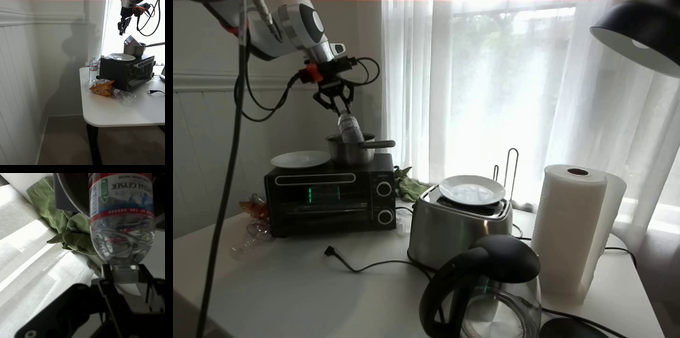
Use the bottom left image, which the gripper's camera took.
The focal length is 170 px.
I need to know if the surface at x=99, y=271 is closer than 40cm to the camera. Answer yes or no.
no
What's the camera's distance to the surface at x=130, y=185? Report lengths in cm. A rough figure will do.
14cm
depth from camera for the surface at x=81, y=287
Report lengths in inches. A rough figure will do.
5in
